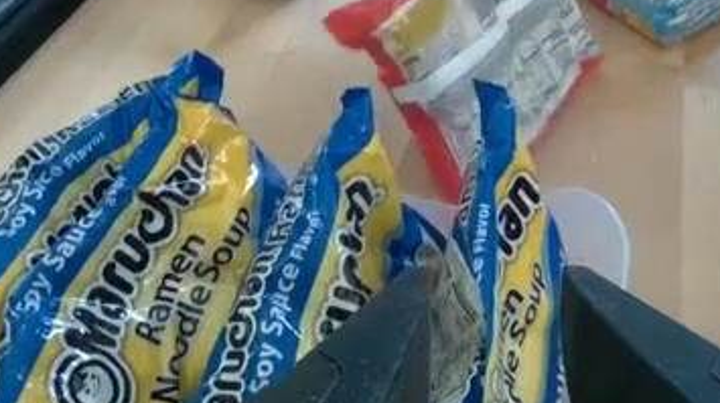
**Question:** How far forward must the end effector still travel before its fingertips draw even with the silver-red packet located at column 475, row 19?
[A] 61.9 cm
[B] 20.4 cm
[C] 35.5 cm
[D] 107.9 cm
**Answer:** [B] 20.4 cm

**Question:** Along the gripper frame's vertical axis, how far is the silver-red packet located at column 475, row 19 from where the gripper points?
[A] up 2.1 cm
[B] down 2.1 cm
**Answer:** [A] up 2.1 cm

